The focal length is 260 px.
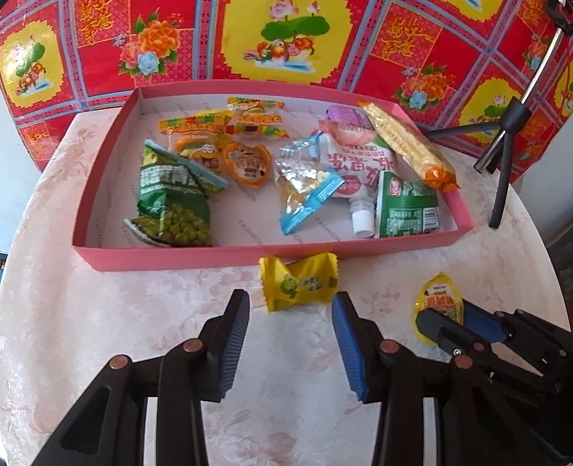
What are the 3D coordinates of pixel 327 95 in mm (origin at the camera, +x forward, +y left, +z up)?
(231, -42, 140)

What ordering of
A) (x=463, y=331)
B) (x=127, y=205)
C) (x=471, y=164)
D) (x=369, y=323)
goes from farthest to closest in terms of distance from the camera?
(x=471, y=164), (x=127, y=205), (x=463, y=331), (x=369, y=323)

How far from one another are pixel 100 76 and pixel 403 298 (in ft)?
1.115

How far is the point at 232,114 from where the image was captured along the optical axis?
186 millimetres

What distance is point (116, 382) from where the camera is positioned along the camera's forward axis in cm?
5.6

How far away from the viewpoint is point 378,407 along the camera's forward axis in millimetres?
117

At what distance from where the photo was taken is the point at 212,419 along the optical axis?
0.329ft

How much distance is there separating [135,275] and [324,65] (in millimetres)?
237

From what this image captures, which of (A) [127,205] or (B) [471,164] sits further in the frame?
(B) [471,164]

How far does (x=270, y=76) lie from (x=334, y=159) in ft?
0.394

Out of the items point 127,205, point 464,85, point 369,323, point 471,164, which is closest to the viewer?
point 369,323

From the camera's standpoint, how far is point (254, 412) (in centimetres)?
10.6

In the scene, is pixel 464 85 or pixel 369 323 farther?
pixel 464 85

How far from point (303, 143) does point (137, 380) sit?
0.503ft

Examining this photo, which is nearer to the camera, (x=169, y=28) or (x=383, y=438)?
(x=383, y=438)

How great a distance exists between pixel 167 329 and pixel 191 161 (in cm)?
9.7

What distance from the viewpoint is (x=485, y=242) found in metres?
0.209

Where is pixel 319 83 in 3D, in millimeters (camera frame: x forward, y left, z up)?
(222, -33, 151)

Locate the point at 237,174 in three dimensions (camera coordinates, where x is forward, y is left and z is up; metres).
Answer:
(0.161, 0.032, 0.038)

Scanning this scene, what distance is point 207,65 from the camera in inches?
7.62

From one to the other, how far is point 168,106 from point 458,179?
333 millimetres

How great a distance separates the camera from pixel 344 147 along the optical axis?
17.8 cm

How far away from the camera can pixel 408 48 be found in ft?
0.598
